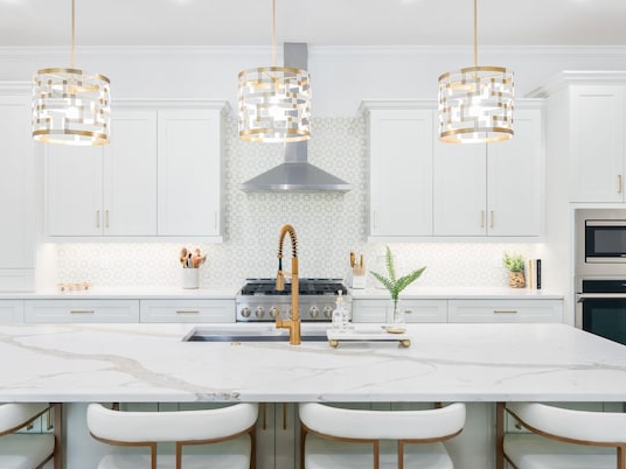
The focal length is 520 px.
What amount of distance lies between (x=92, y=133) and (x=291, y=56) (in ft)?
8.19

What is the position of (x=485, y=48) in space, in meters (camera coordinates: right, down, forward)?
(1.46, -1.58, 4.45)

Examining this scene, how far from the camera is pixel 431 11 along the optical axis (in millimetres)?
3720

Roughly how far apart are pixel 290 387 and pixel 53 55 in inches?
157

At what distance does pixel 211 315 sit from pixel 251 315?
1.02 ft

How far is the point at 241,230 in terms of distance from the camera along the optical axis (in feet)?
14.7

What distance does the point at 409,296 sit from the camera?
391 centimetres

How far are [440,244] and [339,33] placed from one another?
1.95 metres

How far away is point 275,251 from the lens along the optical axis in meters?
4.48

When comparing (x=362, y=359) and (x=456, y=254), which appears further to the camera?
(x=456, y=254)

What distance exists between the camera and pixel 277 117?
6.83ft

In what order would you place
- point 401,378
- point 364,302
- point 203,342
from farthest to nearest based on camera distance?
1. point 364,302
2. point 203,342
3. point 401,378

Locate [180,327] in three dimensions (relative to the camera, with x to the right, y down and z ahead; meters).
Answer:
(-0.68, 0.48, 2.65)

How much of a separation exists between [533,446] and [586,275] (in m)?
2.40

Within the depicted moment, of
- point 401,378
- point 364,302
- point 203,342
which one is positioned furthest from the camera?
point 364,302

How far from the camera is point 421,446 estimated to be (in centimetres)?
179

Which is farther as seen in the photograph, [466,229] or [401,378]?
[466,229]

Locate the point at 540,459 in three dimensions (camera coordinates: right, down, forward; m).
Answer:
(0.75, 0.74, 1.72)

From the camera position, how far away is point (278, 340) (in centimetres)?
254

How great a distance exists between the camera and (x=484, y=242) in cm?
415

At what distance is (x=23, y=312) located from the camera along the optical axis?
150 inches

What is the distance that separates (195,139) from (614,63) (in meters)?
3.57

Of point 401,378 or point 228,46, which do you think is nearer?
point 401,378
